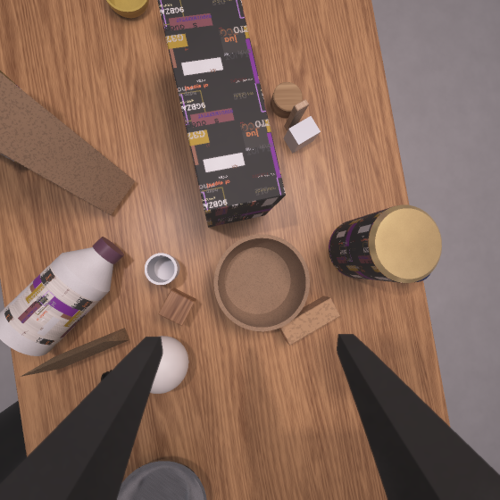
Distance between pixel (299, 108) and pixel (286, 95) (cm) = 4.6
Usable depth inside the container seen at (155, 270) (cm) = 3.4
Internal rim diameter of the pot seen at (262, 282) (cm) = 9.8
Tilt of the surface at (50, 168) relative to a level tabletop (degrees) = 64
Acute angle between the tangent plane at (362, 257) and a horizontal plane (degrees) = 90
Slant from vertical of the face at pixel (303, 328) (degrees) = 90
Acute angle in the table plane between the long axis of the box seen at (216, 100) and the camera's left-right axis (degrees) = 77
